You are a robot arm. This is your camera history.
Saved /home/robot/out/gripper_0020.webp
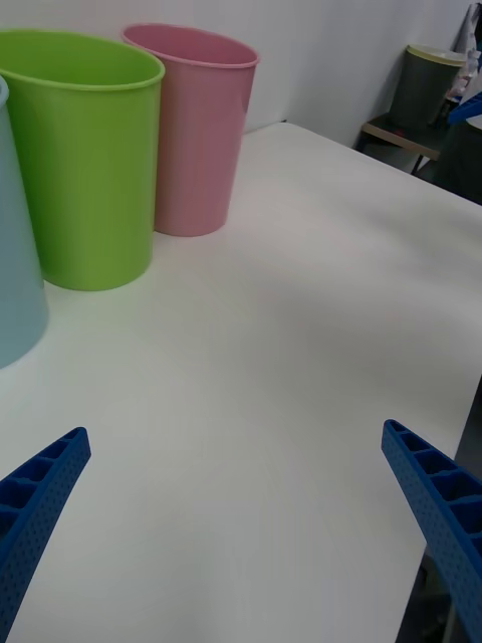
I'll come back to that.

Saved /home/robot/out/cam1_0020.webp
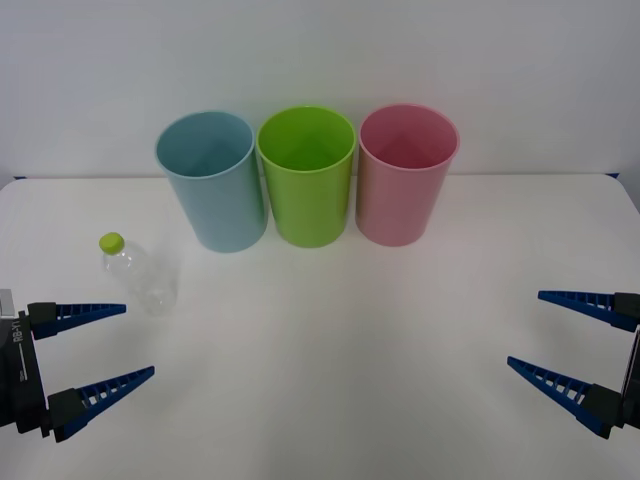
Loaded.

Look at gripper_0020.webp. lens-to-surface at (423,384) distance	17 in
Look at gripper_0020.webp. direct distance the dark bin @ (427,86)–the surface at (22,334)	61 in
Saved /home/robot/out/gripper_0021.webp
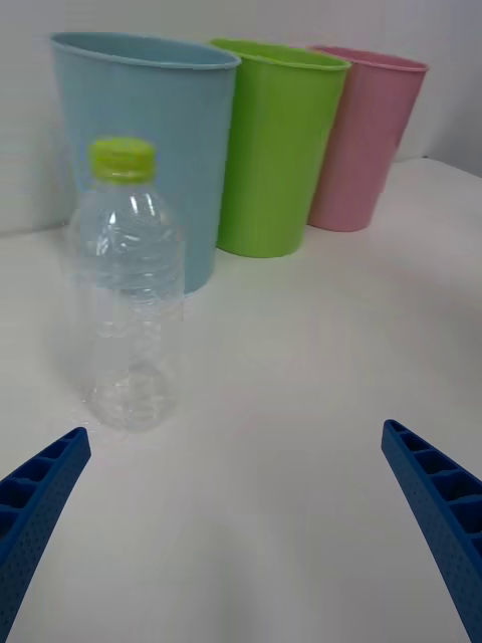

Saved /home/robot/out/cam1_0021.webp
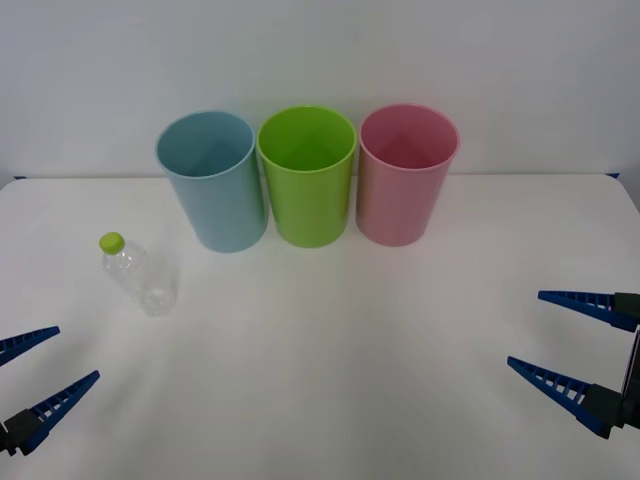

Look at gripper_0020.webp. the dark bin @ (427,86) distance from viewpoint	54 in
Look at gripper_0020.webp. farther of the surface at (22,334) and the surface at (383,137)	the surface at (383,137)
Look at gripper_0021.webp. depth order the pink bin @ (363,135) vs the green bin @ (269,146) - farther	the pink bin
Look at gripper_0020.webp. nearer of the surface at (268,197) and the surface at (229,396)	the surface at (229,396)
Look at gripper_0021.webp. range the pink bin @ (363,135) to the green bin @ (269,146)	7 in
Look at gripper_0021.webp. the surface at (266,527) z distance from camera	10 in
